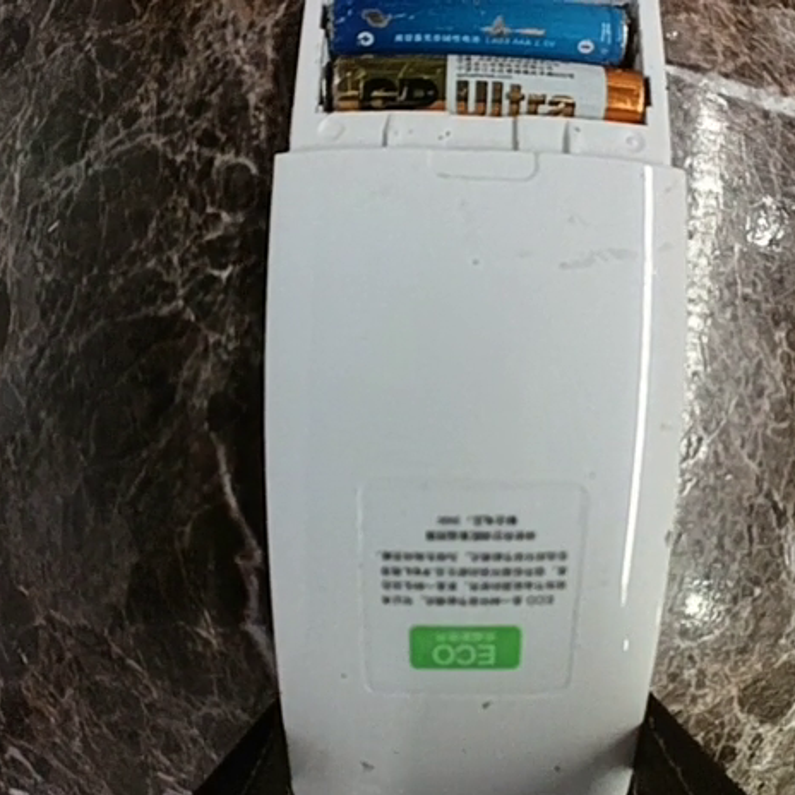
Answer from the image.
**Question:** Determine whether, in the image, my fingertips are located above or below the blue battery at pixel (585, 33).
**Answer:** below

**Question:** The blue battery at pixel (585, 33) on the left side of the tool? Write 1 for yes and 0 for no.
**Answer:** 0

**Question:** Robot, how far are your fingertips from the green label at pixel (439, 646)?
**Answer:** ~3.0 cm

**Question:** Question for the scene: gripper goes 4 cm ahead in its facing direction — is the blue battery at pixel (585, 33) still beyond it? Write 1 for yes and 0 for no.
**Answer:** 0

